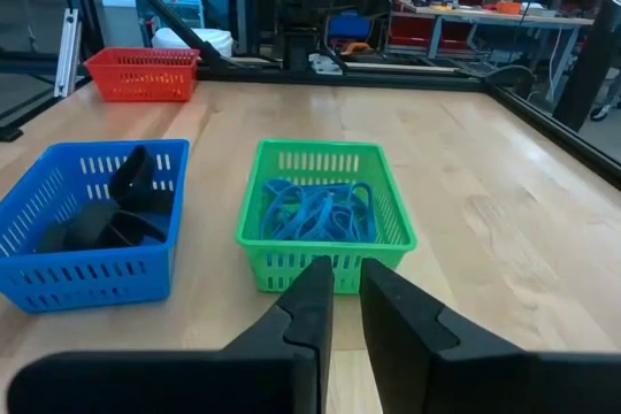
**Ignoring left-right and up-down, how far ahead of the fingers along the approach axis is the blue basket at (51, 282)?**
9.2 cm

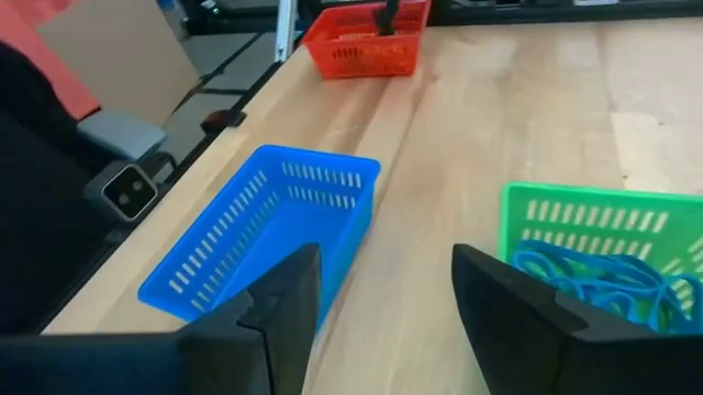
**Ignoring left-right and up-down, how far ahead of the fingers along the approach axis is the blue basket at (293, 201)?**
20.8 cm

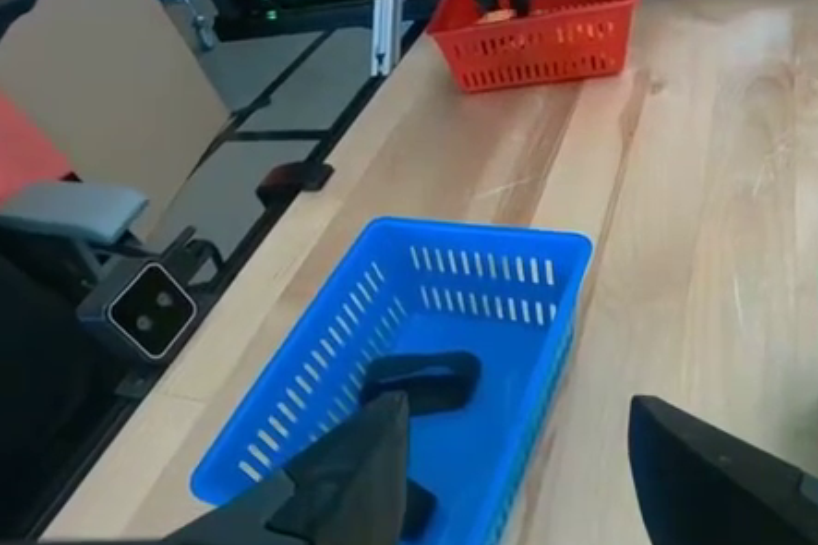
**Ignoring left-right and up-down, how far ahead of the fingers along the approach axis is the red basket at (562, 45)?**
37.1 cm

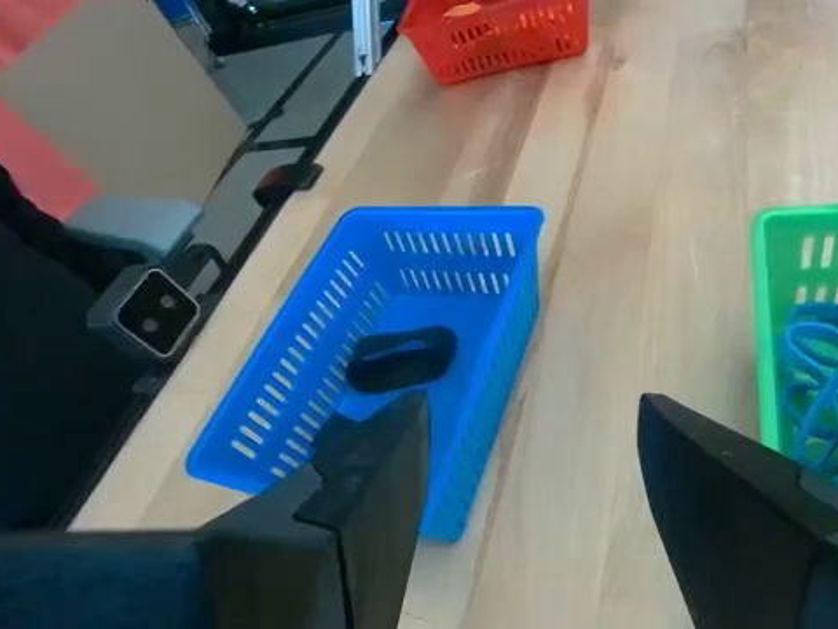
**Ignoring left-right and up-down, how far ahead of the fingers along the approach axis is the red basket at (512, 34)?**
37.6 cm

